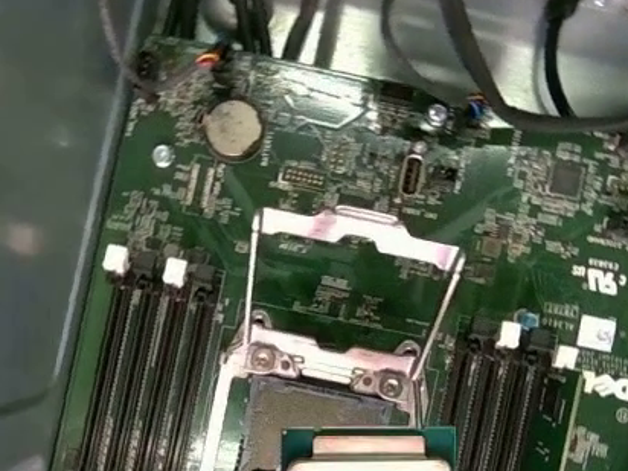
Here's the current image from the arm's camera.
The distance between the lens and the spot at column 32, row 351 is 192 millimetres.
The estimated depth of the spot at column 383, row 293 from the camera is 220 millimetres.
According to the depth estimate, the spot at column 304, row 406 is 213 millimetres from the camera.
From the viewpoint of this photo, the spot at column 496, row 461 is 210 millimetres away.
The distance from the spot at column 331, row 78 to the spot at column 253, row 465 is 144 millimetres.
